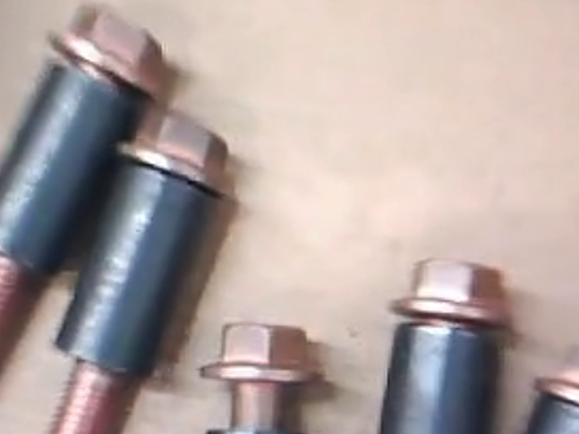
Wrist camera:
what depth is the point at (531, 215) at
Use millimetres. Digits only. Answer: 173
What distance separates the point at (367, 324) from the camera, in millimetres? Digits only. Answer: 170
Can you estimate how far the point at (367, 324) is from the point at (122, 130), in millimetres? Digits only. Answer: 50
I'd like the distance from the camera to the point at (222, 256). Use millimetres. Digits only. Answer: 174
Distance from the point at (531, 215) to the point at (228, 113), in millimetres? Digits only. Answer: 53
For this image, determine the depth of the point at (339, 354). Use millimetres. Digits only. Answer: 169
